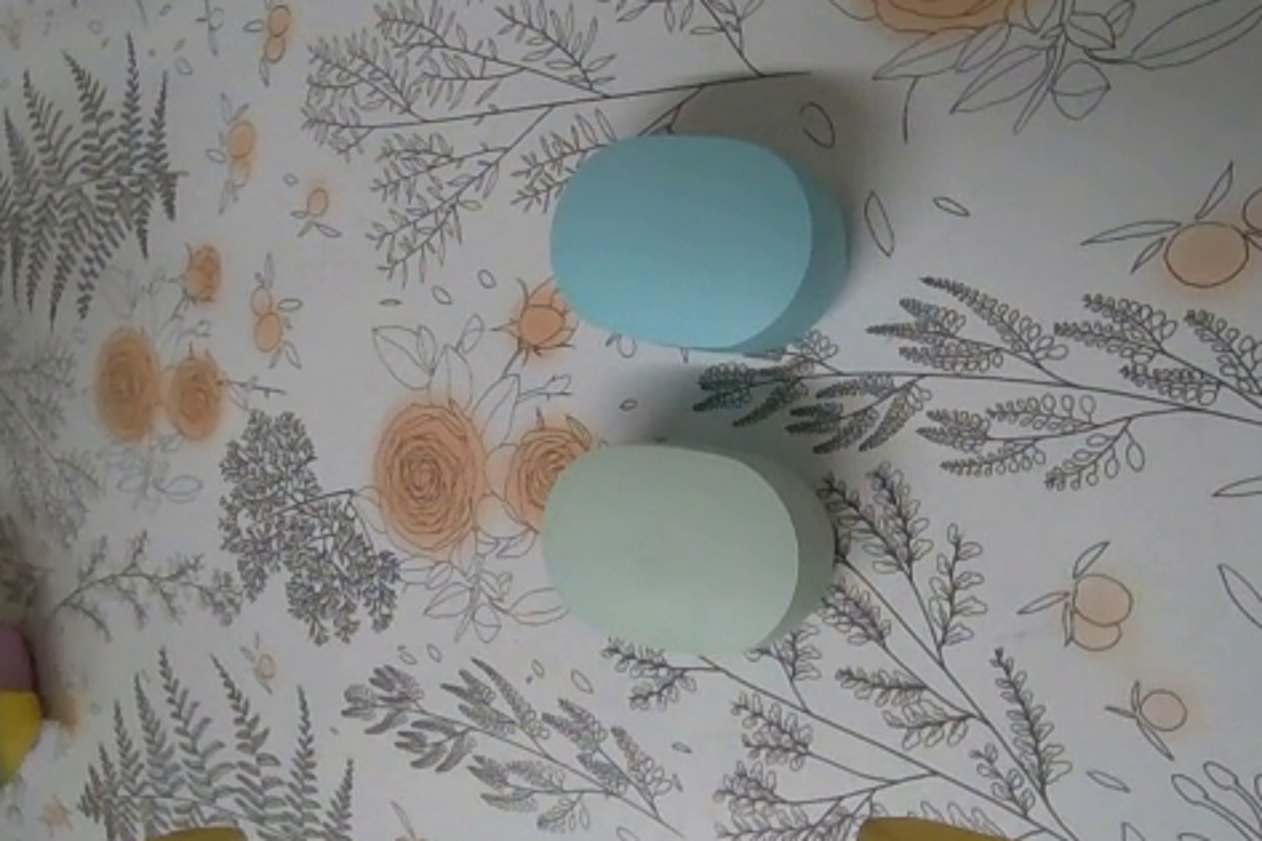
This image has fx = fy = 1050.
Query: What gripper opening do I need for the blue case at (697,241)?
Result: About 40 mm
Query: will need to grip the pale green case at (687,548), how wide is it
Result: About 40 mm
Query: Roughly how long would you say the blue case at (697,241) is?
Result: About 61 mm
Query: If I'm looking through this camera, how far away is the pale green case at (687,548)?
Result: About 202 mm
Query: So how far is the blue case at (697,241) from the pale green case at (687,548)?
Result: About 59 mm
